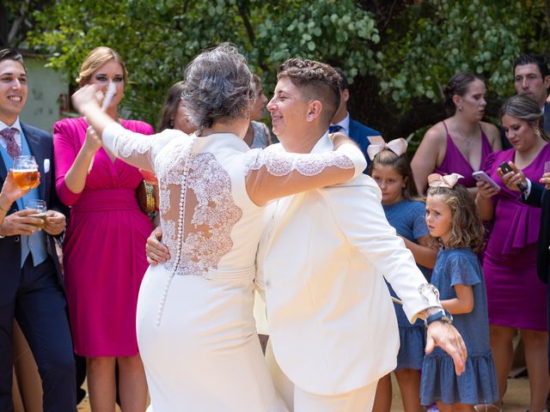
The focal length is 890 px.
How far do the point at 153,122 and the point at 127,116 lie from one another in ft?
2.83

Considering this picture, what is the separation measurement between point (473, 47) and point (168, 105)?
12.9 feet

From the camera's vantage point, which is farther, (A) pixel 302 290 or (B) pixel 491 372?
(B) pixel 491 372

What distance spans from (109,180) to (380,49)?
160 inches

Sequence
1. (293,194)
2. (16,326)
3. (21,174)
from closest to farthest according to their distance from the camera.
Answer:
(293,194) → (21,174) → (16,326)

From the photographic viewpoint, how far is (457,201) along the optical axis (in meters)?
5.26

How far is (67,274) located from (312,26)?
310cm

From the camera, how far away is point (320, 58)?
776 cm

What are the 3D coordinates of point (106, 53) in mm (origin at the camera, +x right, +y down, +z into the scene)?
(-1038, -942, 5484)

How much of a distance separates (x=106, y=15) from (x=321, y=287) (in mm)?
6382

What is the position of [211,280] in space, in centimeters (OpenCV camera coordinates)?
(-26, 31, 371)

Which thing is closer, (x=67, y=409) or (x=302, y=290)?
(x=302, y=290)

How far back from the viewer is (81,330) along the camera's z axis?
535cm

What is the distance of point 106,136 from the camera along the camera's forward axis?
157 inches

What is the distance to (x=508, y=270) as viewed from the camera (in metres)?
6.16

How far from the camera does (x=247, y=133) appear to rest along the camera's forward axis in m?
6.29

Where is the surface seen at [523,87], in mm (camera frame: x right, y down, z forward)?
(1866, -886, 6660)

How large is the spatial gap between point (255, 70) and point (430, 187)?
11.8ft

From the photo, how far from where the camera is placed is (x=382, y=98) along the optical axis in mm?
8625

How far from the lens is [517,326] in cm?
609

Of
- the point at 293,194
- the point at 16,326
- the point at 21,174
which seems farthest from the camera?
the point at 16,326

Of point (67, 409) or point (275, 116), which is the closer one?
point (275, 116)

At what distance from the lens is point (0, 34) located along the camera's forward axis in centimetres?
1705
